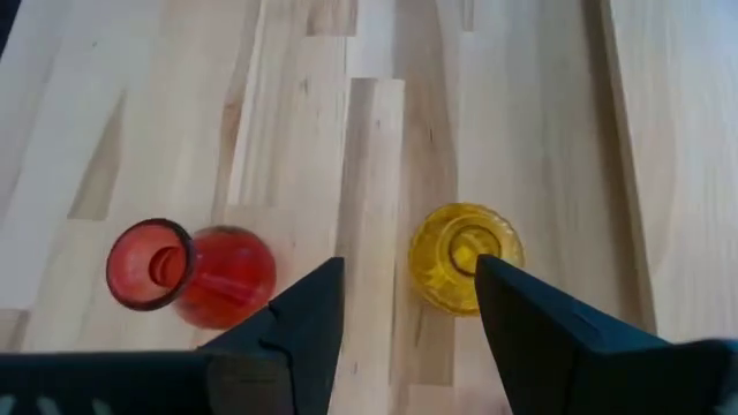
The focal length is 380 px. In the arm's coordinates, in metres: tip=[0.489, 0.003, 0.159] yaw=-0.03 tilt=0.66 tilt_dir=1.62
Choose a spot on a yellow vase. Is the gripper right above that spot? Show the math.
Yellow vase: at (464, 256)
Spot straight below the gripper: (406, 301)
Gap right in the picture ≈ 0.027 m
Gap up in the picture ≈ 0.015 m
Picture right, in the arm's axes = (cos(yaw), sin(yaw)) = (cos(-0.03), sin(-0.03)) = (1.000, -0.030)
Picture up, in the arm's axes = (-sin(yaw), cos(yaw)) = (0.030, 1.000)
Move = gap right × picture right + gap up × picture up = 0.027 × (1.000, -0.030) + 0.015 × (0.030, 1.000) = (0.027, 0.014) m
New position = tip + move = (0.489, 0.003) + (0.027, 0.014) = (0.516, 0.017) m
Length of the move = √(0.027² + 0.014²) = 0.030 m
Lined up (within 0.02 m)? 0.030 ≥ 0.02, so no
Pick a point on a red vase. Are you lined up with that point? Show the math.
Red vase: at (190, 265)
Spot straight below the gripper: (406, 301)
Gap right in the picture ≈ -0.099 m
Gap up in the picture ≈ 0.010 m
Picture right, in the arm's axes = (cos(yaw), sin(yaw)) = (cos(-0.03), sin(-0.03)) = (1.000, -0.030)
Picture up, in the arm's axes = (-sin(yaw), cos(yaw)) = (0.030, 1.000)
Move = gap right × picture right + gap up × picture up = -0.099 × (1.000, -0.030) + 0.010 × (0.030, 1.000) = (-0.099, 0.013) m
New position = tip + move = (0.489, 0.003) + (-0.099, 0.013) = (0.390, 0.016) m
Length of the move = √((-0.099)² + 0.013²) = 0.100 m
Lined up (within 0.02 m)? 0.100 ≥ 0.02, so no
